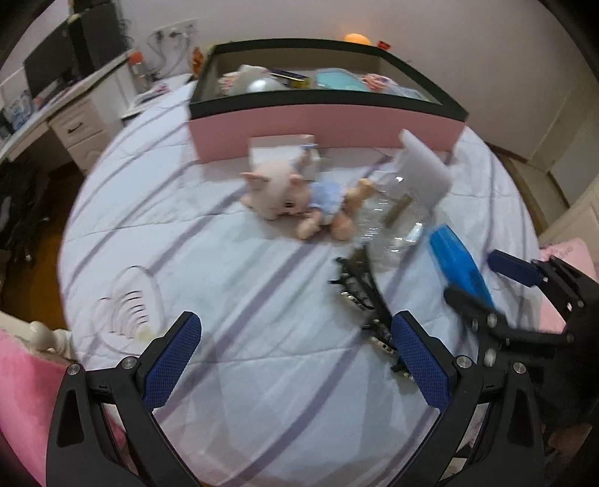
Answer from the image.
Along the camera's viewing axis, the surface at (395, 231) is 5.6 in out.
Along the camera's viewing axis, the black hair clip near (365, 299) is 4.9 in out.
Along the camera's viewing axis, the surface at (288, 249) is 5.7 in out.
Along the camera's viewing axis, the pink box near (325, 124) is 6.8 in out.
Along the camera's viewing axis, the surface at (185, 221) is 5.9 in out.
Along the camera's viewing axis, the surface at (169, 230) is 5.8 in out.
